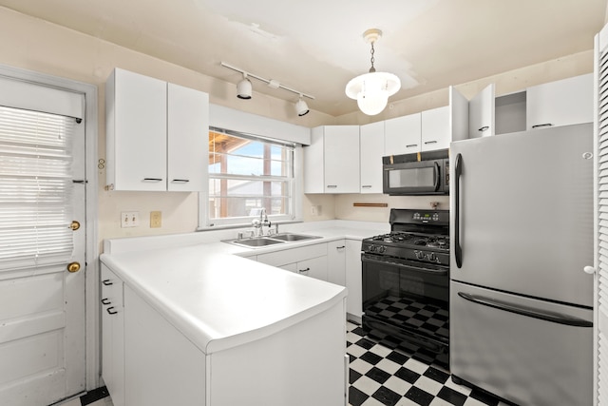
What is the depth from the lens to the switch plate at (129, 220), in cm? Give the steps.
Opposite edges: (120, 219), (139, 219)
Physical span parallel to the image plane: about 13.6 cm
Span in pixels = 139 - 120 = 19 px
Focal length: about 280 px
Depth = focal length * physical span / span in pixels = 280 * 13.6 / 19 = 200.4 cm
